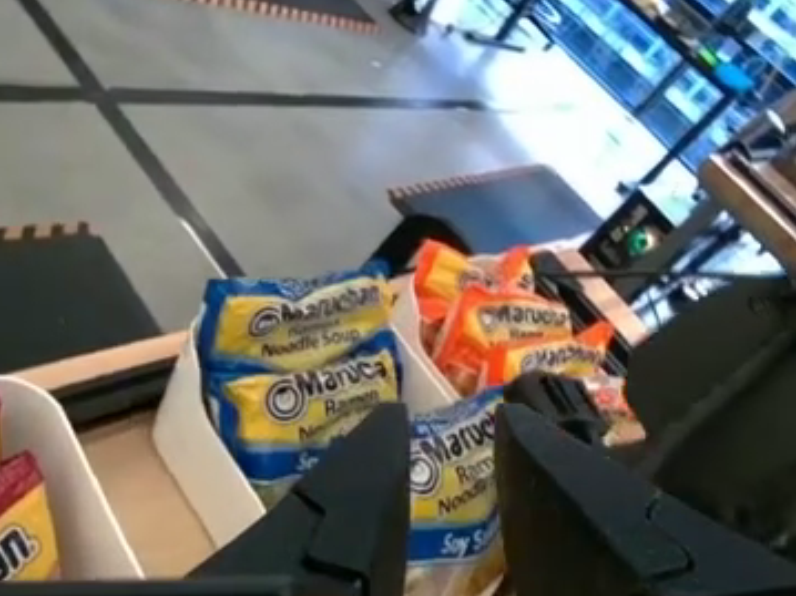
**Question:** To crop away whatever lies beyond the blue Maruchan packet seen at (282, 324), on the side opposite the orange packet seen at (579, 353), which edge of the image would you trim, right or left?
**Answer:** left

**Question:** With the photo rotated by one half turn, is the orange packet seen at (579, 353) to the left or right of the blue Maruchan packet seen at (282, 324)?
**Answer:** left

